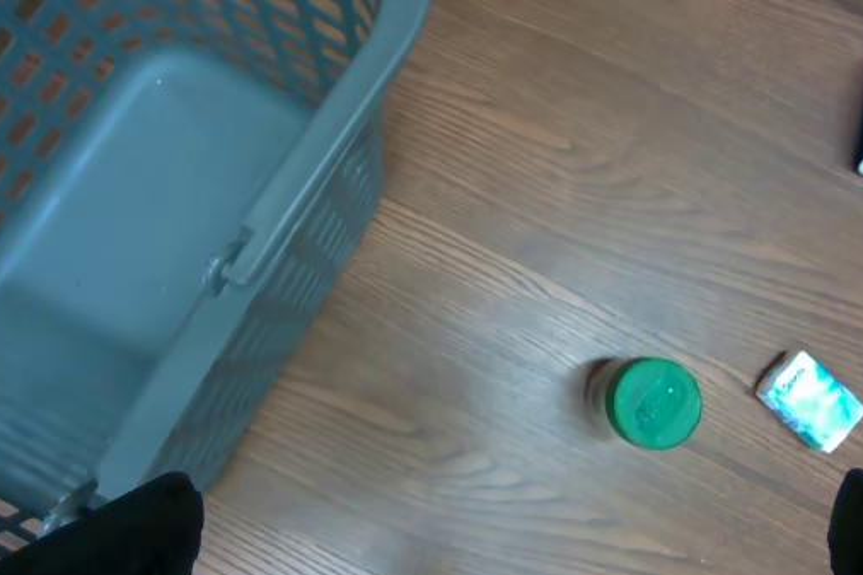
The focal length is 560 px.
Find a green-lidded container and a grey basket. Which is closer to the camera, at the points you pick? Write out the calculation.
Green-lidded container: pixel (642, 389), depth ≈ 39.4 cm
Grey basket: pixel (167, 120), depth ≈ 46.9 cm
Comparison: 39.4 < 46.9
Answer: green-lidded container
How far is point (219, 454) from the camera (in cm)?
38.6
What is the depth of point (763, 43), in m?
0.525
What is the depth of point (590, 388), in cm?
46.7
